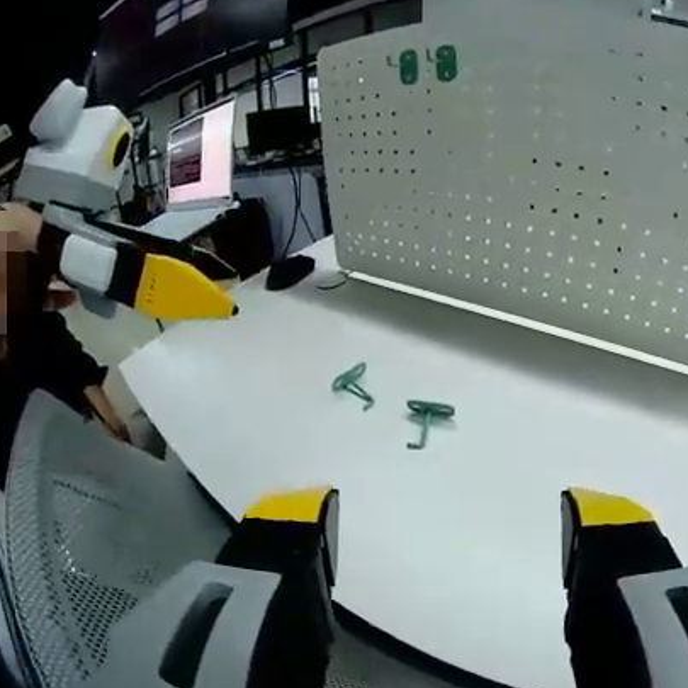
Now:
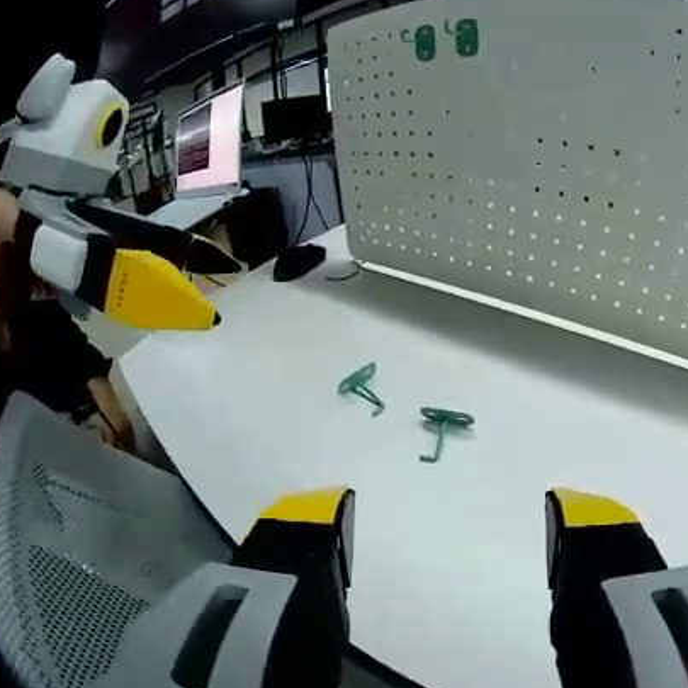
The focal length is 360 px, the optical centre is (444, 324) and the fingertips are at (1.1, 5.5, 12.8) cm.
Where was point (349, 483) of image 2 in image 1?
[334, 481]
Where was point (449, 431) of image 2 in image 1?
[433, 422]
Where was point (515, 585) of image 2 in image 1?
[506, 561]
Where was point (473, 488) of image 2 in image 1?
[456, 471]
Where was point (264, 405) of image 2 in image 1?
[262, 404]
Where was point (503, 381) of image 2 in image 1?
[486, 379]
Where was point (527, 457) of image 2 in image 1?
[505, 444]
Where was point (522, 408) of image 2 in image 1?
[500, 401]
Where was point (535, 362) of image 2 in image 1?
[514, 362]
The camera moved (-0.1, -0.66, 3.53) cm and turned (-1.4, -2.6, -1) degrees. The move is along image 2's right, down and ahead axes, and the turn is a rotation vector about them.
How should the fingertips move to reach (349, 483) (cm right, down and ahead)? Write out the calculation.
In image 1: (334, 481)
Lens distortion: too large to triangulate
Estimated depth ≈ 24.8 cm
Right of the camera ≈ -7.3 cm
Down from the camera ≈ 12.1 cm
From the fingertips = (right, down, depth) − fingertips = (-7.3, 12.1, 24.8) − (1.1, 5.5, 12.8) = (-8.4, 6.6, 12.0) cm
Between the fingers? no
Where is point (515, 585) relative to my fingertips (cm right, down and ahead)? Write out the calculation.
In image 1: (506, 561)
Lens distortion: too large to triangulate
Estimated depth ≈ 17.9 cm
Right of the camera ≈ 4.5 cm
Down from the camera ≈ 16.4 cm
From the fingertips = (right, down, depth) − fingertips = (4.5, 16.4, 17.9) − (1.1, 5.5, 12.8) = (3.4, 10.9, 5.1) cm
Between the fingers? no
